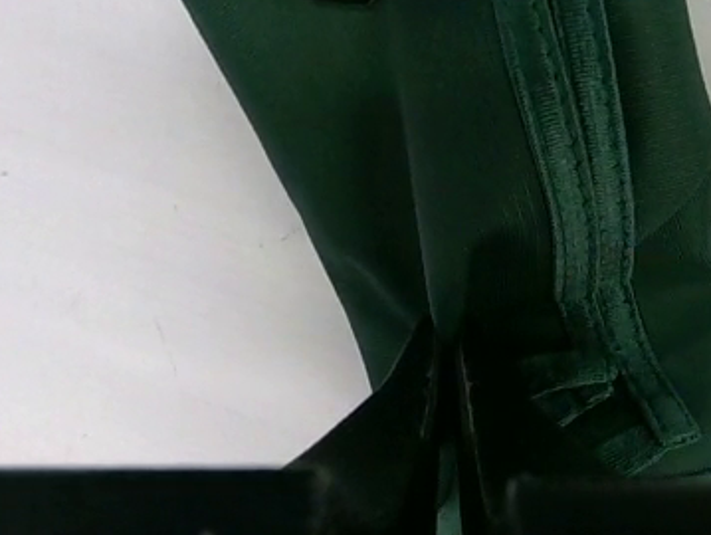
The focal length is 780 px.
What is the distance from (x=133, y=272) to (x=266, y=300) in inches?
1.44

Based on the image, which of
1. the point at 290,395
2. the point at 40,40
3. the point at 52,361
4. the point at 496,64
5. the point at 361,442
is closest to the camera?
the point at 361,442

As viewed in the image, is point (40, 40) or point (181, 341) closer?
point (40, 40)

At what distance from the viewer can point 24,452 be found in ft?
0.836

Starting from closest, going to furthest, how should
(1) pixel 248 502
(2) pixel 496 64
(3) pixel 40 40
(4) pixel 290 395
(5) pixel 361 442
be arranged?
(1) pixel 248 502 → (5) pixel 361 442 → (2) pixel 496 64 → (3) pixel 40 40 → (4) pixel 290 395

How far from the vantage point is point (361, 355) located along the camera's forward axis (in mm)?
182

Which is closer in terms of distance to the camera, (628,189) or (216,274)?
(628,189)

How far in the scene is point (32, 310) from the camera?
0.222 metres

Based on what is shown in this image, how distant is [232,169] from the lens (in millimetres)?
174

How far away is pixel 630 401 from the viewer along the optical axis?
0.138 m

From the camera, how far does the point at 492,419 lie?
3.74 inches

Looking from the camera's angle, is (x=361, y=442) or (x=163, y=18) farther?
(x=163, y=18)

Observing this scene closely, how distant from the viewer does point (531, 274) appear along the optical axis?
135 mm

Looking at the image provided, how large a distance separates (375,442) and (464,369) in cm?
3.0

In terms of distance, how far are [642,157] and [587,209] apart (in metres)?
0.013

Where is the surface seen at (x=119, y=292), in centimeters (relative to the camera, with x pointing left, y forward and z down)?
(5.9, 20.6, 0.6)

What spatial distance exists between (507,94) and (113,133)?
0.096 m

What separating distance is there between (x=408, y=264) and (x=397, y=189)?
0.052 feet

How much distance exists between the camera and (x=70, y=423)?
0.239 m

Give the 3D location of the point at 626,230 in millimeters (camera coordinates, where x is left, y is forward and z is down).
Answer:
(-47, 129, -6)

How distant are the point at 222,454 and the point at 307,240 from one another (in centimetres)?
7.7

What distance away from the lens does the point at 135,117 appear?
178mm

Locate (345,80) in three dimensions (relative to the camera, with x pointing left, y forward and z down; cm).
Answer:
(0.2, 15.1, -3.6)
